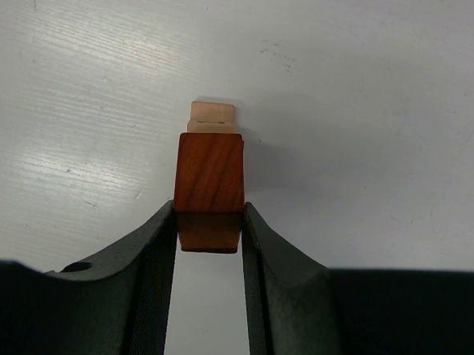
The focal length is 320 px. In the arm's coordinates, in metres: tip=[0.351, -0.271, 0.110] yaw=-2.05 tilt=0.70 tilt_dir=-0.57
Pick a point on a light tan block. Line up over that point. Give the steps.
Light tan block: pixel (204, 112)
Spot straight below the gripper: (209, 206)
Offset right in the picture ≈ -0.002 m
Offset up in the picture ≈ 0.043 m
Picture right, in the arm's axes = (cos(yaw), sin(yaw)) = (cos(-2.05), sin(-2.05)) = (-0.461, -0.887)
Picture up, in the arm's axes = (-sin(yaw), cos(yaw)) = (0.887, -0.461)
Move = offset right * picture right + offset up * picture up = -0.002 * (-0.461, -0.887) + 0.043 * (0.887, -0.461) = (0.039, -0.018) m
New position = tip + move = (0.351, -0.271) + (0.039, -0.018) = (0.390, -0.289) m
Distance to move = sqrt(0.039^2 + (-0.018)^2) = 0.043 m
Lined up to begin with (within 0.02 m)? 0.043 >= 0.02, so no
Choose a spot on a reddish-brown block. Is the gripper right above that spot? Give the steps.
Reddish-brown block: pixel (210, 160)
Spot straight below the gripper: (209, 206)
Offset right in the picture ≈ 0.000 m
Offset up in the picture ≈ 0.021 m
Picture right, in the arm's axes = (cos(yaw), sin(yaw)) = (cos(-2.05), sin(-2.05)) = (-0.461, -0.887)
Picture up, in the arm's axes = (-sin(yaw), cos(yaw)) = (0.887, -0.461)
Move = offset right * picture right + offset up * picture up = 0.000 * (-0.461, -0.887) + 0.021 * (0.887, -0.461) = (0.019, -0.010) m
New position = tip + move = (0.351, -0.271) + (0.019, -0.010) = (0.370, -0.281) m
Distance to move = sqrt(0.019^2 + (-0.010)^2) = 0.021 m
Lined up (within 0.02 m)? 0.021 >= 0.02, so no
